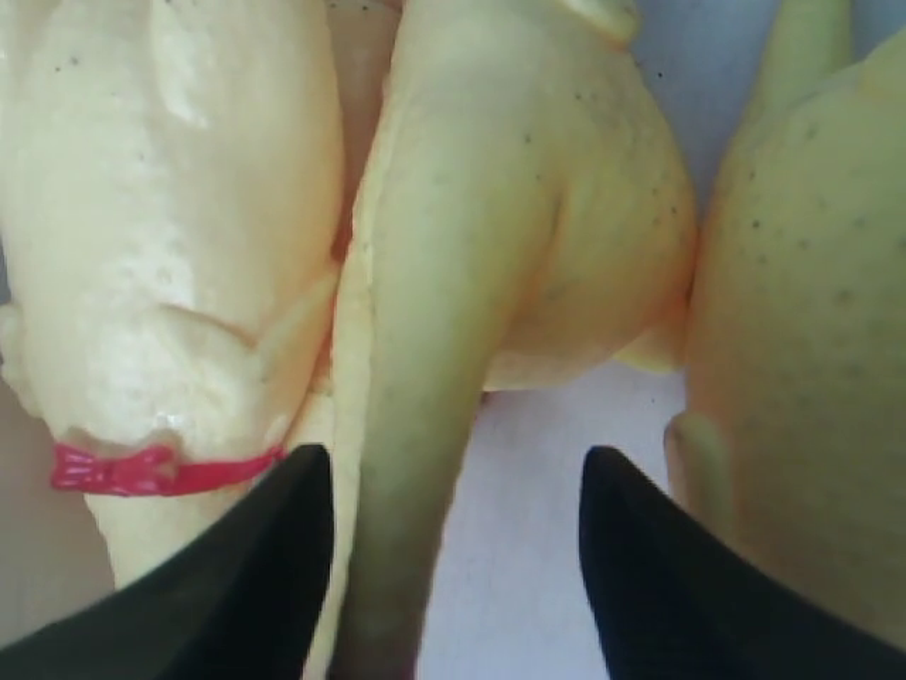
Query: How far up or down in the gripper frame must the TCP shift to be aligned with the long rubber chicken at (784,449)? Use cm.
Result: Up: 1.2 cm.
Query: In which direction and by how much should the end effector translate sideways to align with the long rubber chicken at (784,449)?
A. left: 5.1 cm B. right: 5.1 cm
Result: B
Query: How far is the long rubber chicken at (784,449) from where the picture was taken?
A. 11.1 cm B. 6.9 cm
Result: A
